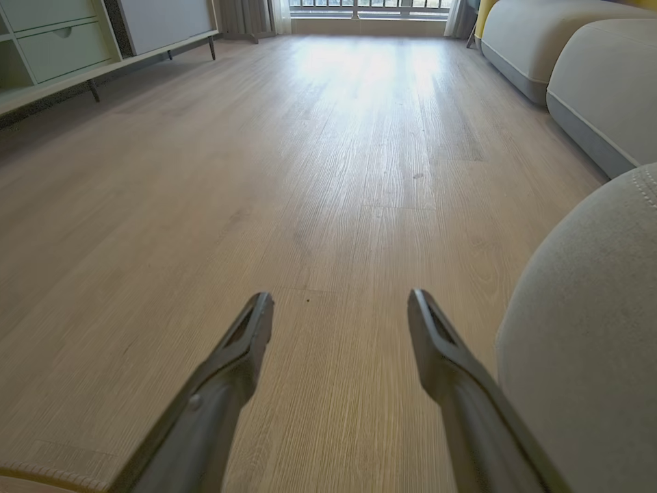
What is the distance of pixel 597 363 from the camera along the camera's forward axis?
0.689 ft

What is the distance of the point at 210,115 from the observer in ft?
4.556

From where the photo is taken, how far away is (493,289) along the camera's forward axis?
594 millimetres

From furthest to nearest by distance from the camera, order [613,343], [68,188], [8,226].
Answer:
[68,188] → [8,226] → [613,343]

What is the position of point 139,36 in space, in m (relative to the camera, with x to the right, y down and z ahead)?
(-0.852, -0.945, 1.507)

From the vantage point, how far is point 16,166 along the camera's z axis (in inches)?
42.71

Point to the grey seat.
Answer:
[652, 329]

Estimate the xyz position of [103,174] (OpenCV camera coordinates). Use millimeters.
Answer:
(-666, -212, 1005)

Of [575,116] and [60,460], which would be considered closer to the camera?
[60,460]

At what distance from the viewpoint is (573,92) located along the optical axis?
1.011 meters

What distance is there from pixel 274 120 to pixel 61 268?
892mm

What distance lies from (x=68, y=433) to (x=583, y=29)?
158.5 cm

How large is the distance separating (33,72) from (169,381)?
124.7 centimetres

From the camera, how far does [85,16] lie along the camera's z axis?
4.146ft

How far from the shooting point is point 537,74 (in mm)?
1278

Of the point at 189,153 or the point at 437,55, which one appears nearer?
the point at 189,153

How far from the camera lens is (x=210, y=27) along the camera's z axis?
2.081 m

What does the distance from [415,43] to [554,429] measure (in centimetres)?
303.0
